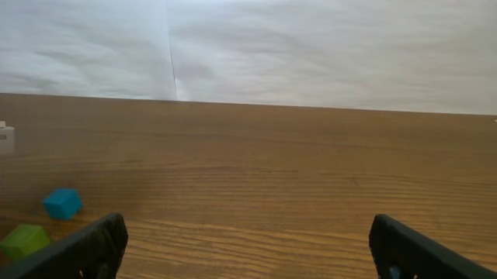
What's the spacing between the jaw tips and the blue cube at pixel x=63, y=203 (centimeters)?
About 31.0cm from the blue cube at pixel x=63, y=203.

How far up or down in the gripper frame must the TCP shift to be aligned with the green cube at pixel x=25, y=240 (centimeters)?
You'd move 13.8cm down.

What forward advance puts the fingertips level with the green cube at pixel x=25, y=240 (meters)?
Approximately 0.102m.

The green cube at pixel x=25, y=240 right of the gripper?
no

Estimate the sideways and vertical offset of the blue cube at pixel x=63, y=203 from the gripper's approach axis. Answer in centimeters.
You'd move 22.8cm left and 13.8cm down.

